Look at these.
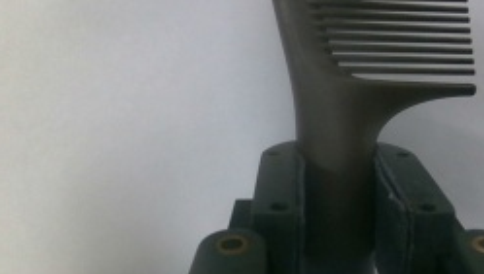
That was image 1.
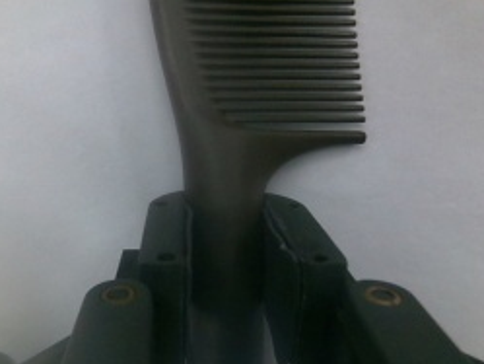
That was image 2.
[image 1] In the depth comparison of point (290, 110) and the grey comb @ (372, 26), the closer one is the grey comb @ (372, 26).
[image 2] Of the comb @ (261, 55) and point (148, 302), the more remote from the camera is the comb @ (261, 55).
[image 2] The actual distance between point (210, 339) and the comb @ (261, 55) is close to 0.059 m.
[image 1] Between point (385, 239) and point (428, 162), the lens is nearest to point (385, 239).
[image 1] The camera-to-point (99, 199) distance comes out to 0.185 m.
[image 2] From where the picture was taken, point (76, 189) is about 0.111 m away.
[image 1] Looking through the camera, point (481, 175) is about 0.132 m away.
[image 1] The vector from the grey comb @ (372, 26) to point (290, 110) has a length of 0.091 m.
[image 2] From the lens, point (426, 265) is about 0.112 m away.
